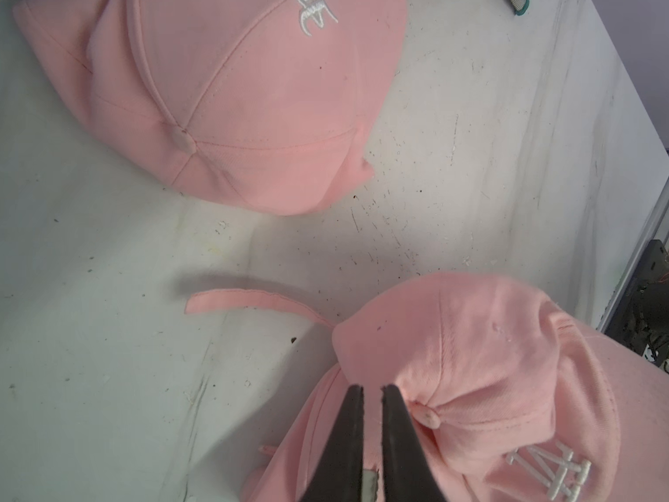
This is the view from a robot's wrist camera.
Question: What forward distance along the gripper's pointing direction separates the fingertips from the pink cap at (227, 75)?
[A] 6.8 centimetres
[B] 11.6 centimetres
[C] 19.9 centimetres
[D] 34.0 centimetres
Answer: B

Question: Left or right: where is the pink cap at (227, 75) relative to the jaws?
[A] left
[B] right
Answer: A

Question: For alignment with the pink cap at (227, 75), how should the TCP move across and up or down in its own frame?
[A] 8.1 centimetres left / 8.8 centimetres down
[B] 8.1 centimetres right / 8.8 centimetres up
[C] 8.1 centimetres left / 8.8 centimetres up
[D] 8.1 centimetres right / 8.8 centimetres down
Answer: C

